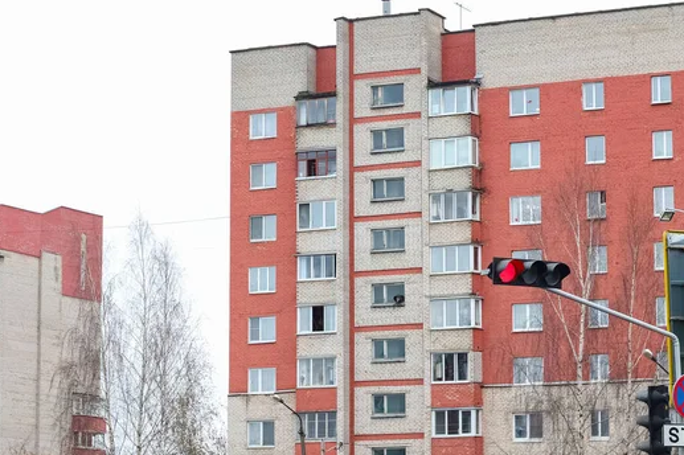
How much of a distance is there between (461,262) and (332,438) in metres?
9.48

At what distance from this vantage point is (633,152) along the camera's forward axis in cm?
7609

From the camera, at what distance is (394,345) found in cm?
7963

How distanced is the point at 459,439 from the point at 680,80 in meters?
17.7

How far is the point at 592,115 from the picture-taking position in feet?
253

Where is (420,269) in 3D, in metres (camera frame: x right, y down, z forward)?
(3.41, 1.82, 79.49)

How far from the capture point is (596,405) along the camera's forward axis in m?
73.8

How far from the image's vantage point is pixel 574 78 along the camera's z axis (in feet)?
254

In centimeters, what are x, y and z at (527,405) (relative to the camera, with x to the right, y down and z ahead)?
(766, 736, 7532)

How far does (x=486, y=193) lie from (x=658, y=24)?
33.8 feet

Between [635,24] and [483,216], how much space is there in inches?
411

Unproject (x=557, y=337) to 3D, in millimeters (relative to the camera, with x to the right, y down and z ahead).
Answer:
(8902, 4560, 75182)

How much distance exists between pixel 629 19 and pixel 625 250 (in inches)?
384

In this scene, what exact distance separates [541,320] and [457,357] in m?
4.02

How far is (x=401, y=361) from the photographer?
7913 cm

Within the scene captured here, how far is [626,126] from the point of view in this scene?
76.3 meters

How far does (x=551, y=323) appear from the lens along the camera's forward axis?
75488 mm

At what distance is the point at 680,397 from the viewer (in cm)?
2935
